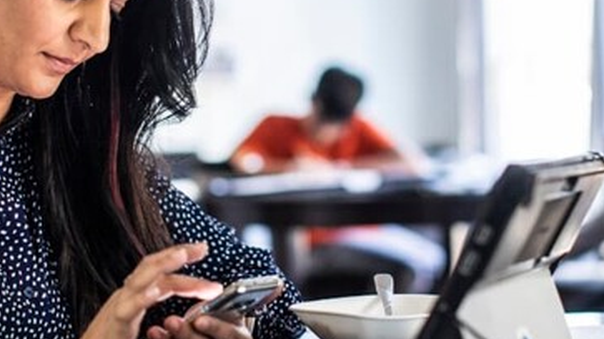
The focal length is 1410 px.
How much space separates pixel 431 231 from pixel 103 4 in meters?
5.59

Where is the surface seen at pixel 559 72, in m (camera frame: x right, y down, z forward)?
(1.31, -0.49, 7.15)

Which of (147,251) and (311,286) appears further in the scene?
(311,286)

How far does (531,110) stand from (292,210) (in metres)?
3.11

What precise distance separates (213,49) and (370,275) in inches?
103

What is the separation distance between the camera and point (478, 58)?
8231 mm

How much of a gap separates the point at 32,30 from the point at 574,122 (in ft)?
18.8

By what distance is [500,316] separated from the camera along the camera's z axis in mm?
1205

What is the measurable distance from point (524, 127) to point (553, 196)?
261 inches

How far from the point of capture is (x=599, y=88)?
656 centimetres

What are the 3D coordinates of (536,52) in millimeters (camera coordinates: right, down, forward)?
(1246, -623, 7479)

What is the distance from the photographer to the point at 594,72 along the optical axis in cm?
657

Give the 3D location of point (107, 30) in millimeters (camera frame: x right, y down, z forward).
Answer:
(-217, -155, 1568)

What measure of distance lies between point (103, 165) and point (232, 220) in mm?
3190

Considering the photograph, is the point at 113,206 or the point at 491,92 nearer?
the point at 113,206

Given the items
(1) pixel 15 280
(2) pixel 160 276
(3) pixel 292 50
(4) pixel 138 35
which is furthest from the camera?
(3) pixel 292 50

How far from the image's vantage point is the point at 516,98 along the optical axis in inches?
306

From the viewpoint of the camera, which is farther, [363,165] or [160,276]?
[363,165]

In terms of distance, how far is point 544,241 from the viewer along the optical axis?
4.16ft

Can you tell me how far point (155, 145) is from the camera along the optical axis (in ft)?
6.65

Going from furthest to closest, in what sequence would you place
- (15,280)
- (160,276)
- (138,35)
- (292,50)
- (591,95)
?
(292,50) > (591,95) > (138,35) > (15,280) > (160,276)

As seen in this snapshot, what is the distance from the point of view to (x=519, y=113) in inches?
306

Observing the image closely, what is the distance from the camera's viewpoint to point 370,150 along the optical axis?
6.11 m
